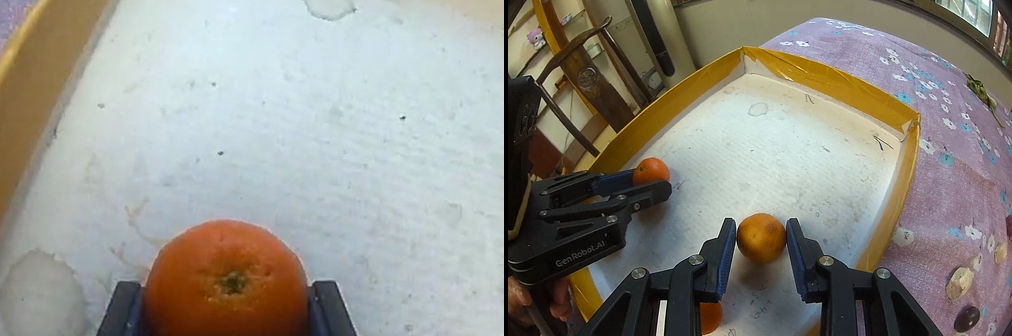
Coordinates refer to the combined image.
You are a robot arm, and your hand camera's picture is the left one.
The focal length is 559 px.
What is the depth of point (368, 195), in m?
0.157
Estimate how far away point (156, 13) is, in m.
0.179
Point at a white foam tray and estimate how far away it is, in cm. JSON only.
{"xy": [323, 89], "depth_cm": 17.5}
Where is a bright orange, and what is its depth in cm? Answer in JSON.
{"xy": [228, 327], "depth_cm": 10.1}
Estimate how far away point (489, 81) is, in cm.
19.4
